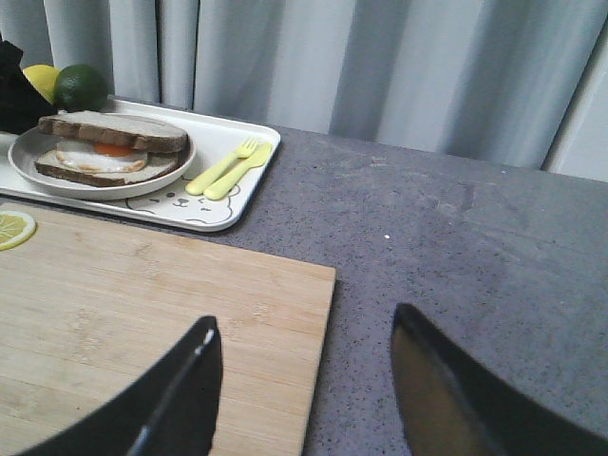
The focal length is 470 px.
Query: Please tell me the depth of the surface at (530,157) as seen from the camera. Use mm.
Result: About 716 mm from the camera.
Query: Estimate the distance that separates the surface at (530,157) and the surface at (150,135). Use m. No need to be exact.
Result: Looks like 0.55 m.
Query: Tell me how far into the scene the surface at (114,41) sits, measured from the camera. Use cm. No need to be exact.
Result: 72 cm, roughly.
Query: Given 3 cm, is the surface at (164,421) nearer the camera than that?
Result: No
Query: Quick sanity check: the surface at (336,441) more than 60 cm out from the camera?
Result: No
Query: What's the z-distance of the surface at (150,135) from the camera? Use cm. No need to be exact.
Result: That's 52 cm.
